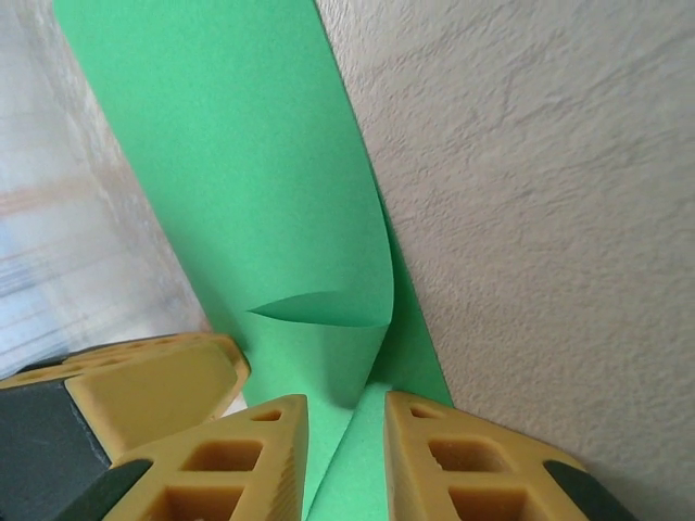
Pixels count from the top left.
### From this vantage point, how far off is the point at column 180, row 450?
Approximately 6.7 cm

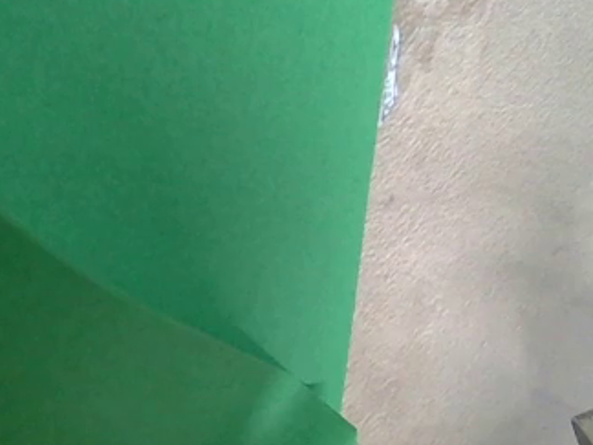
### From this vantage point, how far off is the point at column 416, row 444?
Approximately 13.6 cm

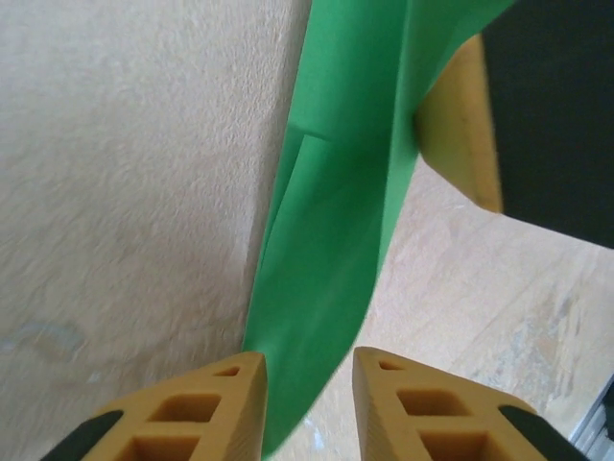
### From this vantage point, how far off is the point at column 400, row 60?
Approximately 10.8 cm

